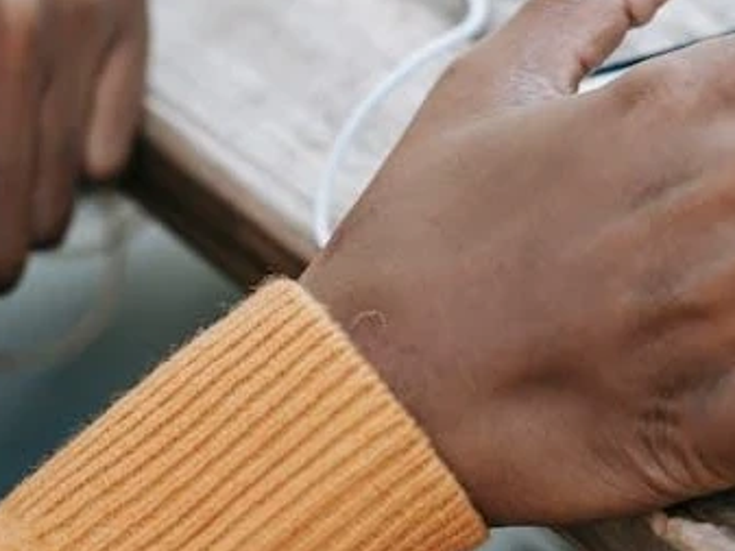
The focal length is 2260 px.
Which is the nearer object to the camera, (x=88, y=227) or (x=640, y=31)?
(x=640, y=31)

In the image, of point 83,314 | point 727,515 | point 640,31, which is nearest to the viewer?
point 727,515

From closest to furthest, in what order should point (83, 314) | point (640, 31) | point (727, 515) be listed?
1. point (727, 515)
2. point (640, 31)
3. point (83, 314)

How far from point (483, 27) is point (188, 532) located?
0.73 ft

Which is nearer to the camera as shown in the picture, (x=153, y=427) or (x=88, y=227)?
(x=153, y=427)

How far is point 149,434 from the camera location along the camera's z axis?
0.61 m

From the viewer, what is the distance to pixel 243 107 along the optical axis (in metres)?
0.74

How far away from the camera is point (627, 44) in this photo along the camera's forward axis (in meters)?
0.71

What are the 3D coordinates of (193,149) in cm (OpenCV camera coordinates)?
(-6, -4, 74)

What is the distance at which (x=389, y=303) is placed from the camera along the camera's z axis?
60 cm

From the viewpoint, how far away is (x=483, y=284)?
588mm

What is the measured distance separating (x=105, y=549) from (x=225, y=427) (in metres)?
0.04

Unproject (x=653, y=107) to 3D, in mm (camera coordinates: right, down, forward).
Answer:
(75, -44, 590)

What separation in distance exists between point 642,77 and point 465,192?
0.06 m

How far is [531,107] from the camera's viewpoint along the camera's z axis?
614 mm

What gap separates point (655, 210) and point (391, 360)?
0.26 feet

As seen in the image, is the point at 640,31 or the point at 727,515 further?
the point at 640,31

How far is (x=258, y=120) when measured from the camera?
735 mm

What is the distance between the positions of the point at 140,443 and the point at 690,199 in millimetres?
161

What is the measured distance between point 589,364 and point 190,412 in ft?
0.36

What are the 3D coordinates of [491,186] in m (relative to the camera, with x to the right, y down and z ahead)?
(0.03, -0.02, 0.60)

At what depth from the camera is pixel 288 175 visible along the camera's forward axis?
712 mm

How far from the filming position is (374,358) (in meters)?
0.60
